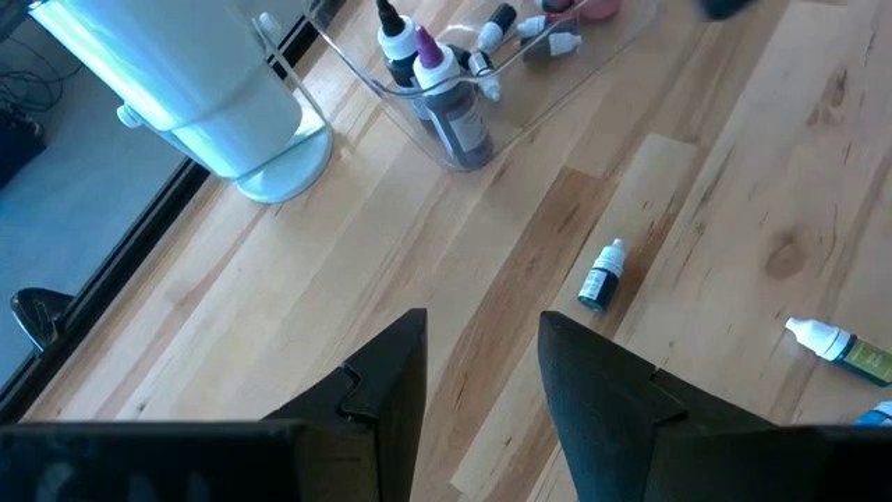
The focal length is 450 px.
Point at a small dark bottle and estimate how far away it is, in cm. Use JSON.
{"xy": [602, 280], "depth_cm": 28.3}
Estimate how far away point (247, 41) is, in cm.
31.9
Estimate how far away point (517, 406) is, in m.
0.286
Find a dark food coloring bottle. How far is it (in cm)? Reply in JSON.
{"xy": [834, 343], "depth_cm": 23.7}
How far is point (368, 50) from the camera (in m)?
0.461
